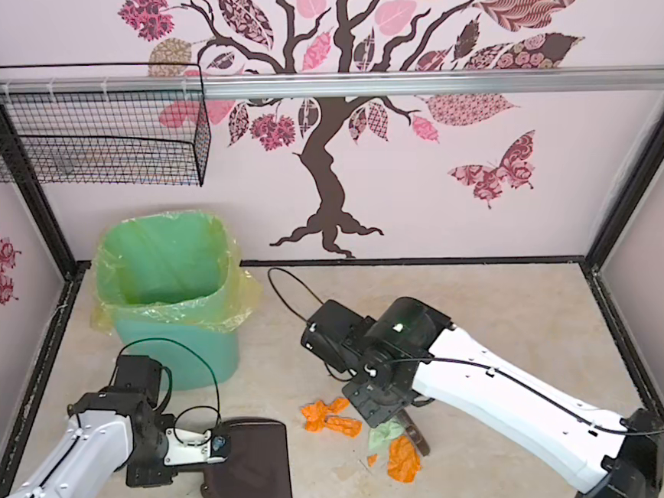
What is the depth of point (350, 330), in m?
0.602
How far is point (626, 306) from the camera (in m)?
1.193
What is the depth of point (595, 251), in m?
1.241
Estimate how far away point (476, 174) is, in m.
1.127
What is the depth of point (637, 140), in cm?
107.0
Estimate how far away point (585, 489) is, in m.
0.482
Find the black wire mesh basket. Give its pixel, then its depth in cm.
(87, 125), 96.4 cm
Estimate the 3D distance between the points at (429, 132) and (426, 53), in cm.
15.8
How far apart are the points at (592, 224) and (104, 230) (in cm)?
101.7
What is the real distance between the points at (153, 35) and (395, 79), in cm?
40.4
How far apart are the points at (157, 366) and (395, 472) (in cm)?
43.0
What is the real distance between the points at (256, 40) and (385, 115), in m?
0.267
